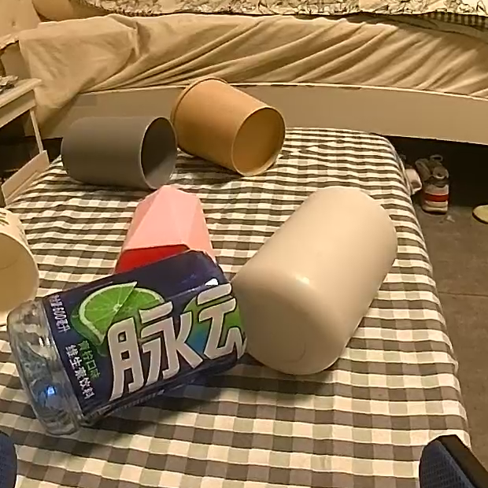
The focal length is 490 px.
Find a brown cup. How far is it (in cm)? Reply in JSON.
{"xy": [227, 122], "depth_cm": 43.0}
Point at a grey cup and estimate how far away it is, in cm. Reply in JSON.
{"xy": [117, 150], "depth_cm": 42.8}
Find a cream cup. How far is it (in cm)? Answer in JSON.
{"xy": [314, 288], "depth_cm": 23.0}
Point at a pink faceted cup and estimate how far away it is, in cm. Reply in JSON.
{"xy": [165, 226], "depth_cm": 28.9}
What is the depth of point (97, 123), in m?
0.445
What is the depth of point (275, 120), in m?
0.451
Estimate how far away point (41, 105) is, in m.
1.322
